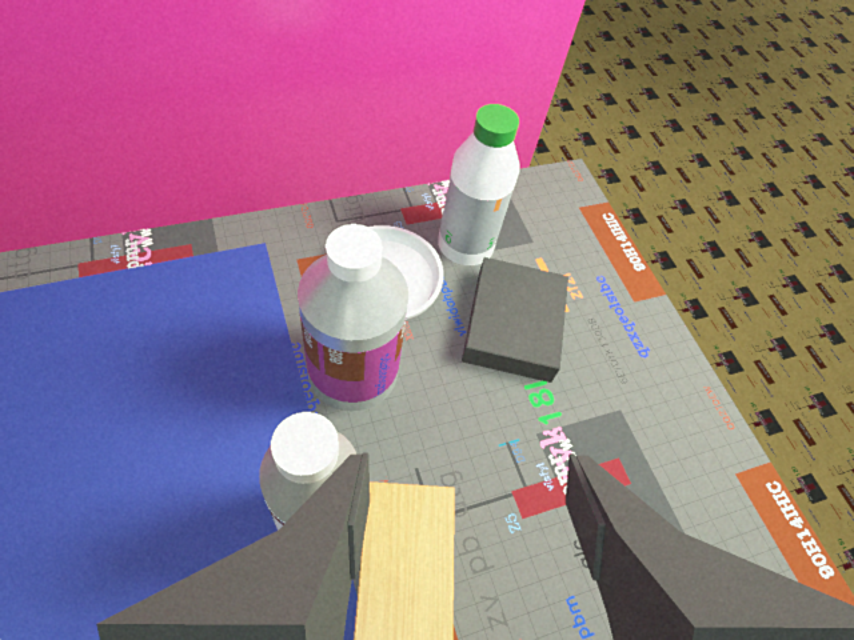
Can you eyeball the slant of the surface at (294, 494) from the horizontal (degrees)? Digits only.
65
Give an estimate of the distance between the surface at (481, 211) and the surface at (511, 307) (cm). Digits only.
7.7
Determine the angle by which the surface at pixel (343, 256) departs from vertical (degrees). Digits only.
89
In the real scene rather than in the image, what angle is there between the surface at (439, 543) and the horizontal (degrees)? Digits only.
0
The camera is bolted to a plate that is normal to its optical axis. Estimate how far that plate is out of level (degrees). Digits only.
33
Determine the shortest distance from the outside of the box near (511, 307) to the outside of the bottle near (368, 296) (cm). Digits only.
4.9
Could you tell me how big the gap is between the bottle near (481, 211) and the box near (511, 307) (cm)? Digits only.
0.9
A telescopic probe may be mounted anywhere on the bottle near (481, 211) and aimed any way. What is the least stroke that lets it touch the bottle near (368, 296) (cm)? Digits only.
10.0
